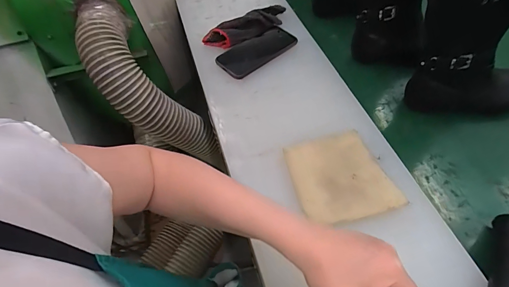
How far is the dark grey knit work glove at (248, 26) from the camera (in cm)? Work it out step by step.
Edges: (203, 43), (285, 10)
Physical span parallel to the image plane: about 18.4 cm
Span in the image = sqrt((285 - 203)^2 + (43 - 10)^2) = 88 px
Focal length: about 320 px
Depth = focal length * physical span / span in the image = 320 * 18.4 / 88 = 66.9 cm
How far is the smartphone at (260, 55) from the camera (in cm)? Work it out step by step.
Edges: (224, 71), (287, 31)
Physical span parallel to the image plane: about 14.4 cm
Span in the image = sqrt((287 - 224)^2 + (71 - 31)^2) = 75 px
Depth = focal length * physical span / span in the image = 320 * 14.4 / 75 = 61.4 cm
